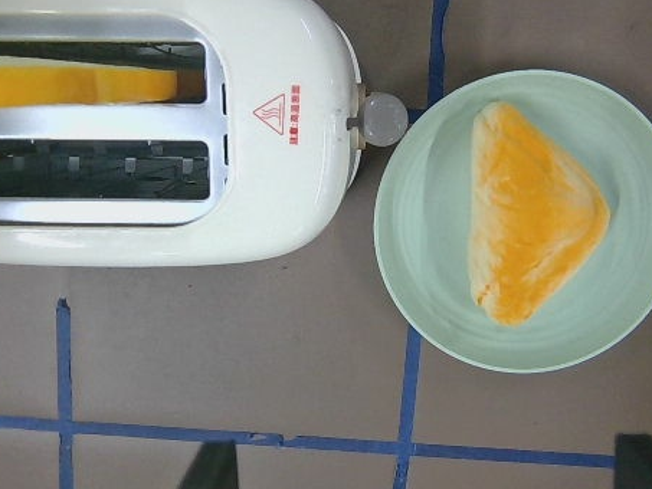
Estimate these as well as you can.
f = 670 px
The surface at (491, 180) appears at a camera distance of 39.8 cm.
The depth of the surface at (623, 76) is 41.8 cm.
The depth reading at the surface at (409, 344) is 46.9 cm.
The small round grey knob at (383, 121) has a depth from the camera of 30.5 cm.
